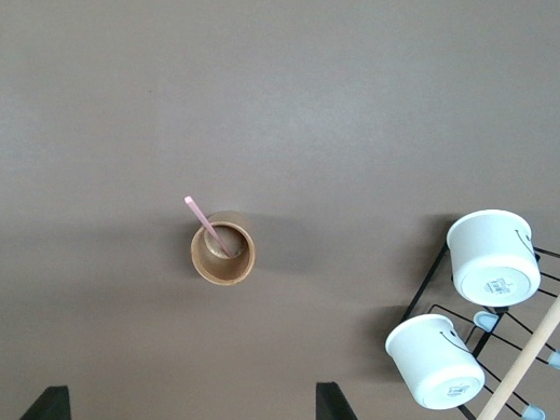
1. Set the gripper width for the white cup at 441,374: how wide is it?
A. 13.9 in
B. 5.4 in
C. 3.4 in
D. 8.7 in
C
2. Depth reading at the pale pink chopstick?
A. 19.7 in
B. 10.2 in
A
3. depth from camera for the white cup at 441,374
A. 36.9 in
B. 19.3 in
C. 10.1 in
B
